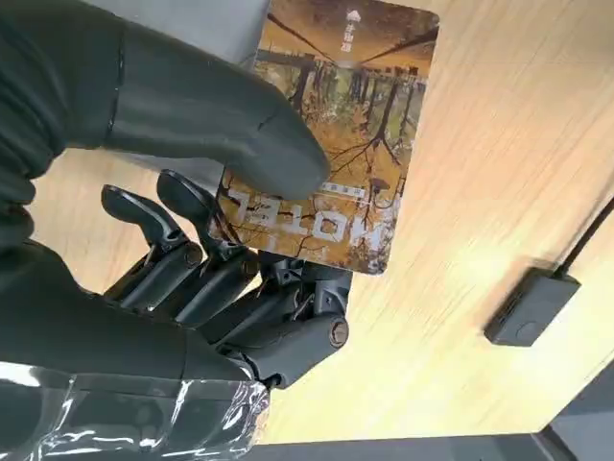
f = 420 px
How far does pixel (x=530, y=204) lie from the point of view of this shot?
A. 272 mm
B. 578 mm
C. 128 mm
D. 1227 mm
A
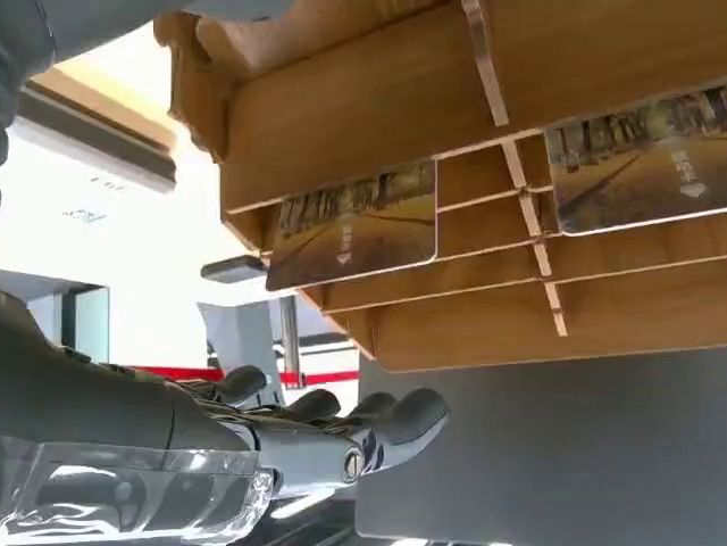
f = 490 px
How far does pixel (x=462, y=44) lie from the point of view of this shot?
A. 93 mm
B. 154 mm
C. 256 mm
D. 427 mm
B
